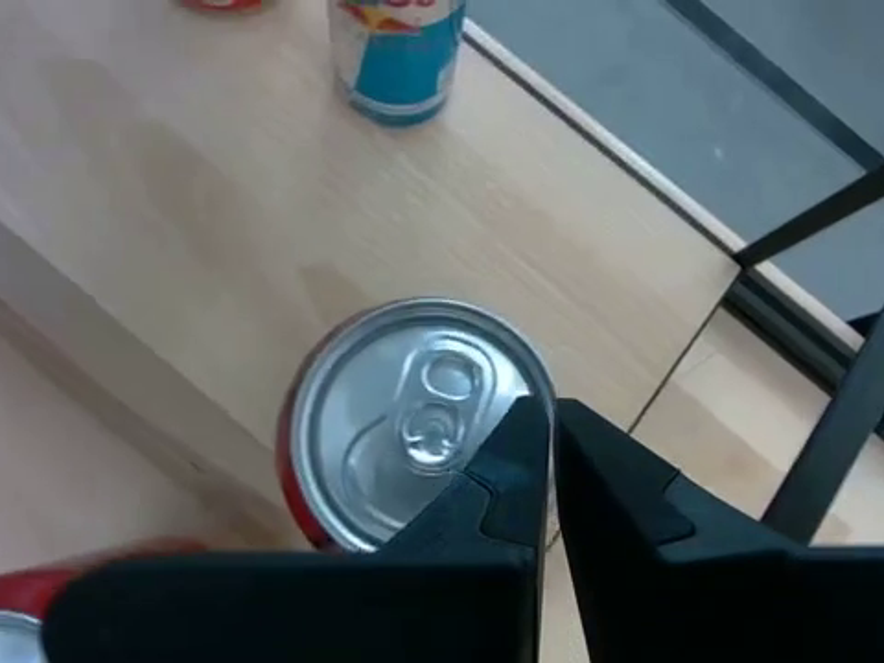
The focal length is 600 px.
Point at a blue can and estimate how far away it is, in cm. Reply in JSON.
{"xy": [391, 35], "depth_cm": 21.2}
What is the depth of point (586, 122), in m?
0.319
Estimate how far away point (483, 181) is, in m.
0.270
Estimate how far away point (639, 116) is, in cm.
137.5
